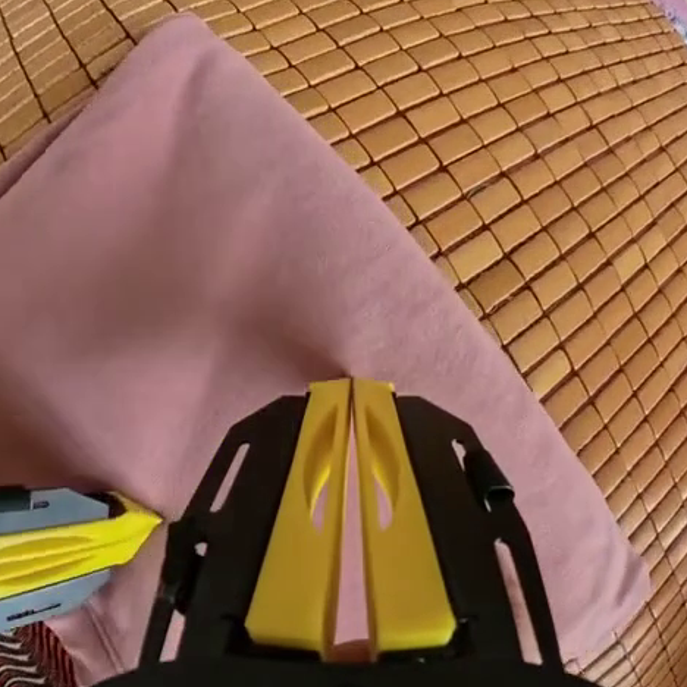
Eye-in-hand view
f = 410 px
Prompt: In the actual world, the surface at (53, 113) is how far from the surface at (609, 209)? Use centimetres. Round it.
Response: ~41 cm.

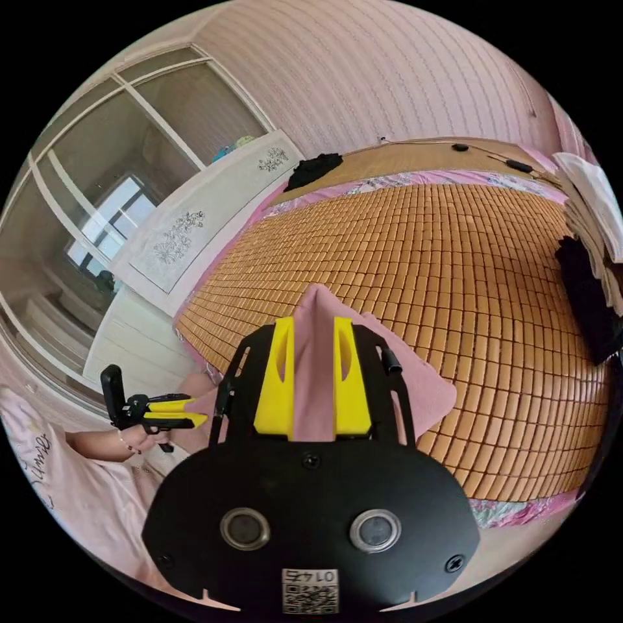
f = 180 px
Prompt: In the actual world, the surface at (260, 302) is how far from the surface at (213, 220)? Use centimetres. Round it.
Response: ~101 cm.

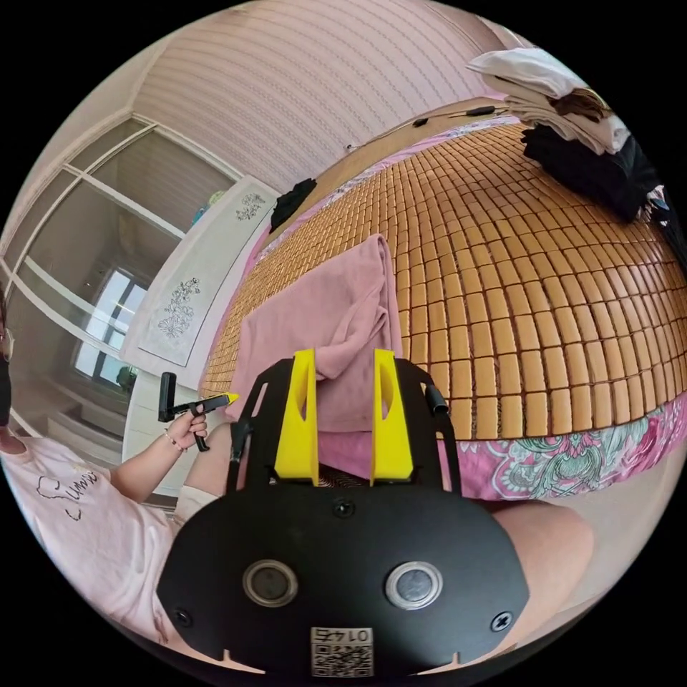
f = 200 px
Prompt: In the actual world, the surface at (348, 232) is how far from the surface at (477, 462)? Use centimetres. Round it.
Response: ~62 cm.

